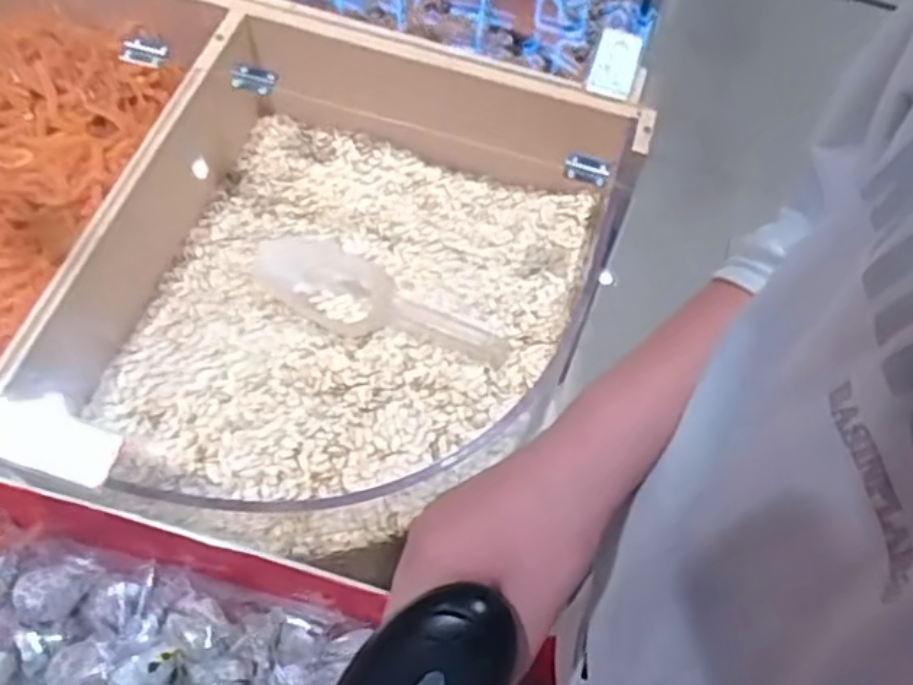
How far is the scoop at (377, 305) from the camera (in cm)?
79.3
